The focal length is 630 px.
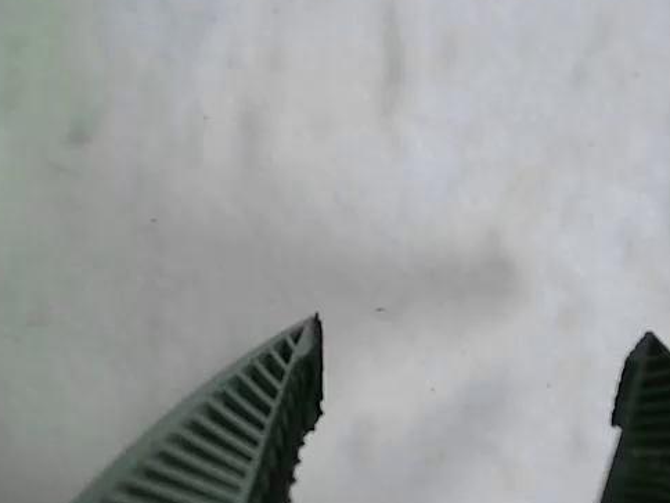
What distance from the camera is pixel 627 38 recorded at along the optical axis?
12.7cm

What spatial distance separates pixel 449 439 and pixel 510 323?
0.097ft

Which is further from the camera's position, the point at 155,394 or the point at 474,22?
the point at 155,394

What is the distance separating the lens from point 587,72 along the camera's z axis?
0.129 m

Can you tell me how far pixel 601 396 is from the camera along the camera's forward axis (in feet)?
0.453

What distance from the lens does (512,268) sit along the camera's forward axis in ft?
0.446

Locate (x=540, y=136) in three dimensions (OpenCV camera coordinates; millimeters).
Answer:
(44, -24, 132)

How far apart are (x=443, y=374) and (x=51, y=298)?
0.304 ft

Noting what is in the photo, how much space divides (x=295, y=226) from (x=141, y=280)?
0.126 feet

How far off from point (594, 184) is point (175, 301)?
97 millimetres

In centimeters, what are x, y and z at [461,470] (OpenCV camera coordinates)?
(2.8, 4.9, 14.3)

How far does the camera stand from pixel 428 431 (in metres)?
0.143

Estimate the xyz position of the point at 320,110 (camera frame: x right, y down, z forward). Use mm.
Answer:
(-3, -31, 138)

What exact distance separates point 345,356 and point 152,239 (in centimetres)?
5.2

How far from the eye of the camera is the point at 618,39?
0.418 ft

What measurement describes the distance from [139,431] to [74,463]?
0.73 inches

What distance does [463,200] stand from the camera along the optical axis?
0.136 metres

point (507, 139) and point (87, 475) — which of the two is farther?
point (87, 475)

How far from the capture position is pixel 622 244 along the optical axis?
0.132 m

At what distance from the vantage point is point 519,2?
126 millimetres
